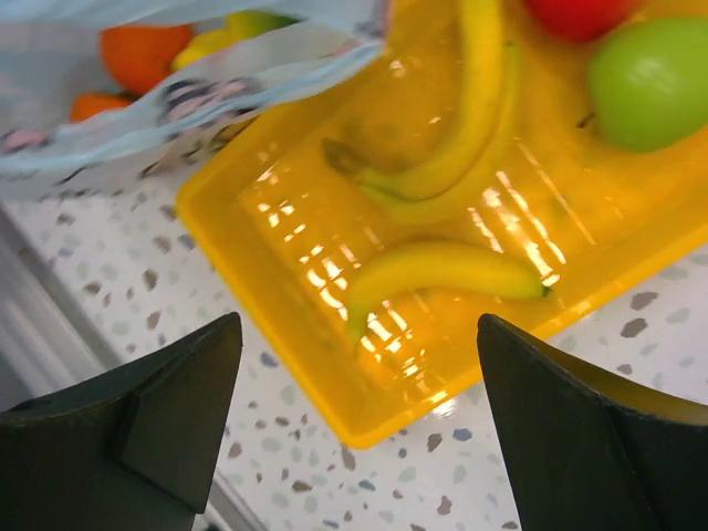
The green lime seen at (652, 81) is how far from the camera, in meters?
approximately 0.245 meters

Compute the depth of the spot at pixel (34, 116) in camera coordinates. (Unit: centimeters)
approximately 31.7 centimeters

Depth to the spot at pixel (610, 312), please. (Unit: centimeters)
approximately 34.2 centimeters

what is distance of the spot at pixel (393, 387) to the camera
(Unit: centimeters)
approximately 38.1 centimeters

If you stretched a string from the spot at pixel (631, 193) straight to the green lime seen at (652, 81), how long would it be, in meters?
approximately 0.100 meters

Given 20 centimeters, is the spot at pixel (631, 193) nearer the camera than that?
nope

